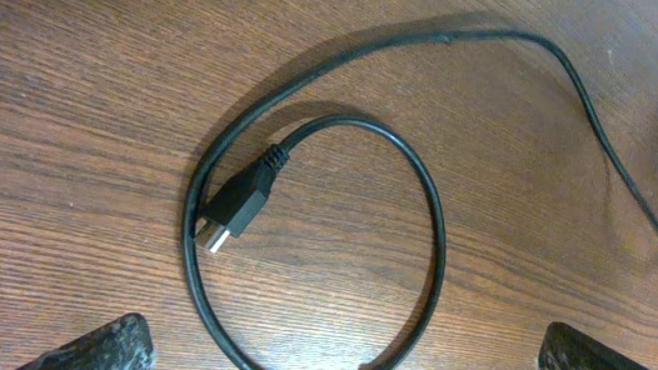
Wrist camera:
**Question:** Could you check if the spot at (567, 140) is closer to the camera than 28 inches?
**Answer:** Yes.

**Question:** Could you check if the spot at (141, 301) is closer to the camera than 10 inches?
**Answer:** Yes.

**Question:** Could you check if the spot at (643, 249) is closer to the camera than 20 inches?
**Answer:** Yes.

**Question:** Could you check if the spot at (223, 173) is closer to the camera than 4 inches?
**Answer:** No.

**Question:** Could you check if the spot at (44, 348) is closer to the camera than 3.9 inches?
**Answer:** No.

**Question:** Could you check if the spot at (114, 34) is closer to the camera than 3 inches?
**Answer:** No.

